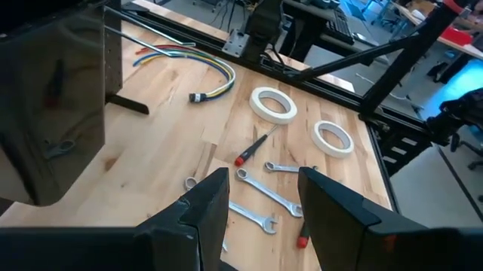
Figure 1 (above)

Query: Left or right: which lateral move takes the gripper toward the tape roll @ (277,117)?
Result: right
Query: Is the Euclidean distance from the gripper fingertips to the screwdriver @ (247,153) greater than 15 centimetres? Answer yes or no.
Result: yes
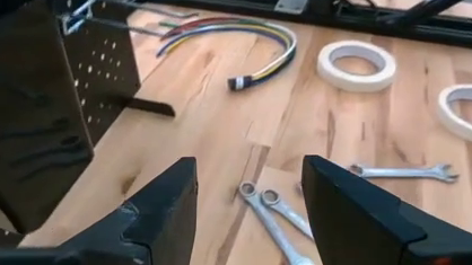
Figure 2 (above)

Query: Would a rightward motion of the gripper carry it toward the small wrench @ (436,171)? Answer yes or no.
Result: yes
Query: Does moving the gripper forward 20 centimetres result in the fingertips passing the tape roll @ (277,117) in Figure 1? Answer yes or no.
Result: no
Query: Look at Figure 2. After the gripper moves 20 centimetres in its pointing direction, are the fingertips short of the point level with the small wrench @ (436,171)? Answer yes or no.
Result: yes
